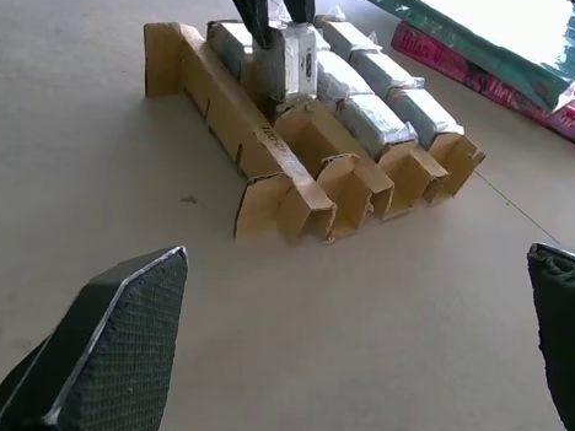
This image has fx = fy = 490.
is the point at <353, 146> nearer to camera compared to the point at <350, 328>
Format: JSON Answer: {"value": false}
Depth to the point at <446, 91>, please. [cm] Format: JSON Answer: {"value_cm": 45.2}
how far away is the point at <353, 146> from the point at <406, 419>
[cm] Format: JSON Answer: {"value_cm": 15.6}
Which is more close to camera, the point at <9, 176> or the point at <569, 291>? Format: JSON Answer: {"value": "point at <569, 291>"}
camera to the point at <559, 113> distance pls
[cm] Format: JSON Answer: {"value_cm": 42.9}
What distance is there between the point at <350, 328> and the point at <559, 113> in cm? Format: JSON Answer: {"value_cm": 31.4}
How far away from the viewer does the point at <406, 419> sit in cm? Format: JSON Answer: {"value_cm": 22.8}
How long would a straight line from the point at <569, 291> to the point at <446, 91> be in cm? Format: JSON Answer: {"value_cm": 40.6}
